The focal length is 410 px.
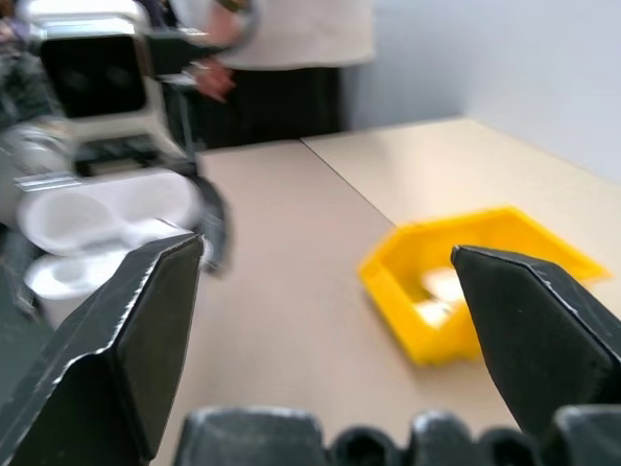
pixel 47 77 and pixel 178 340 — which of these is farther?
pixel 47 77

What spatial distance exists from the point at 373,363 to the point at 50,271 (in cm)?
27.8

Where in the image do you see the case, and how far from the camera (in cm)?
(74, 232), 13.3 cm

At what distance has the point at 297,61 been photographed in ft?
2.698

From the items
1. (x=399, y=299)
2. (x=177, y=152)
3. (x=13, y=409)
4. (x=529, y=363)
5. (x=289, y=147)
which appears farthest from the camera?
(x=289, y=147)

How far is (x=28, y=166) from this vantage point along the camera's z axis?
245mm

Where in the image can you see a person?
(284,39)

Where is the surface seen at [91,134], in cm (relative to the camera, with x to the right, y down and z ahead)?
(-9.8, -4.4, 18.1)

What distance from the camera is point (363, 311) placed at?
0.401 meters

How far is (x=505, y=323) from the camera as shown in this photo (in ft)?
0.268

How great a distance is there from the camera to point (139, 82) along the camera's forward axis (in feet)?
0.576

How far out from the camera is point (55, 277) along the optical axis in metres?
0.128

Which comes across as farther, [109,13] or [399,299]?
[399,299]

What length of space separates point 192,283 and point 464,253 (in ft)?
0.208

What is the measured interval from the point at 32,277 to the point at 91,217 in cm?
2.6

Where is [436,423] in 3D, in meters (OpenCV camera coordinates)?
(0.017, 0.026, 0.057)

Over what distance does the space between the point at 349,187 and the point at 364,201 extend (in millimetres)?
57

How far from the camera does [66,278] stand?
0.128 metres

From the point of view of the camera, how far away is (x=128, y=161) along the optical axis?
18.0cm
